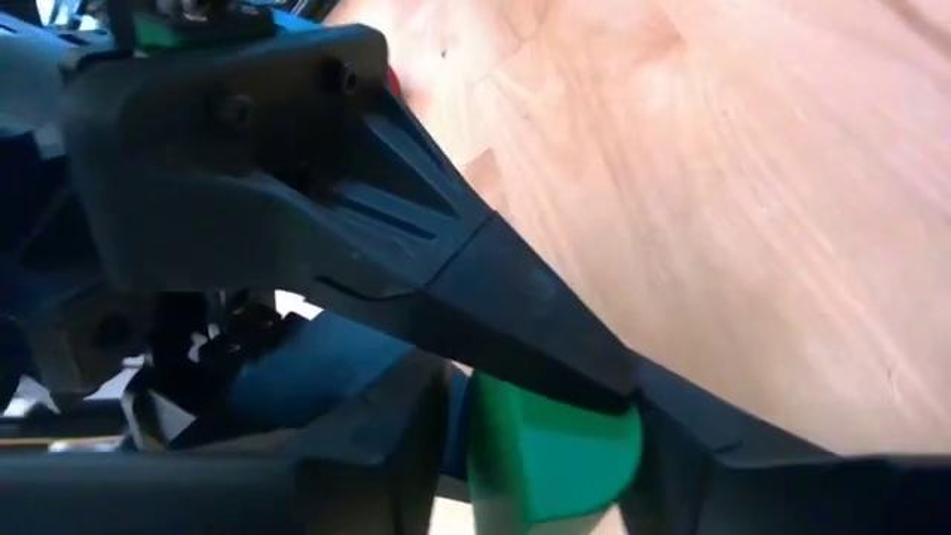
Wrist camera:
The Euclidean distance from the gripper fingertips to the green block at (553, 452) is 4.4 cm.
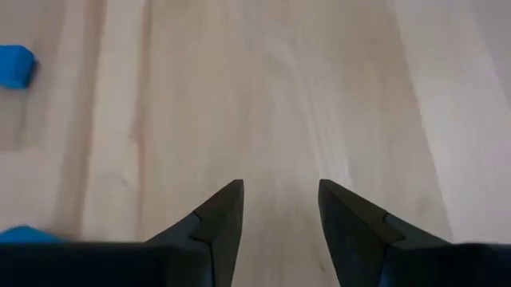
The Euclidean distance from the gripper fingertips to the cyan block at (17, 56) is 25.1 cm.
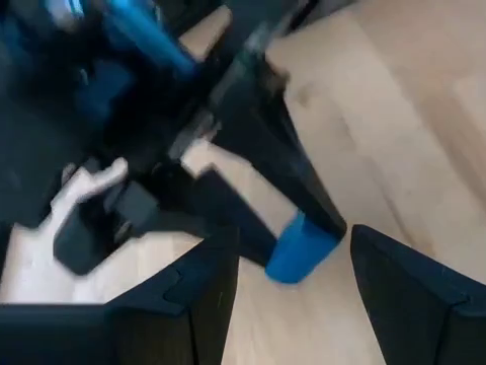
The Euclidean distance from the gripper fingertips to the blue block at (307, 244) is 2.9 cm.
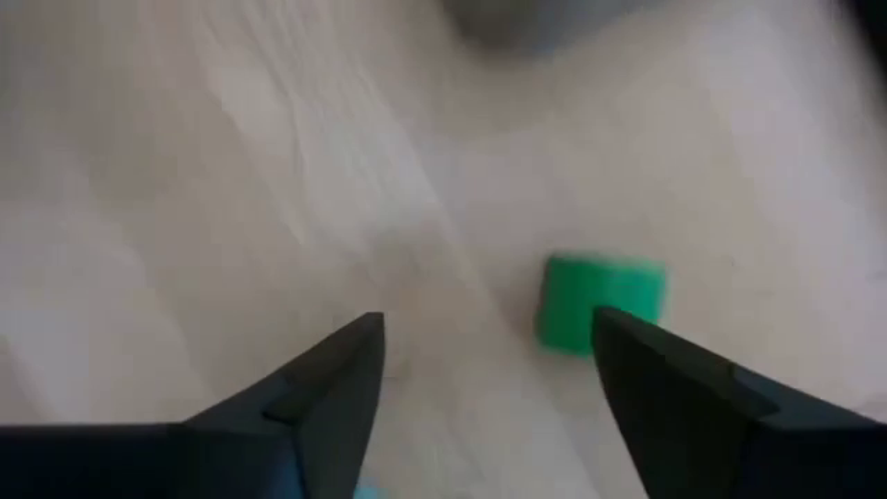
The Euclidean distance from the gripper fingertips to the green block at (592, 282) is 4.6 cm.
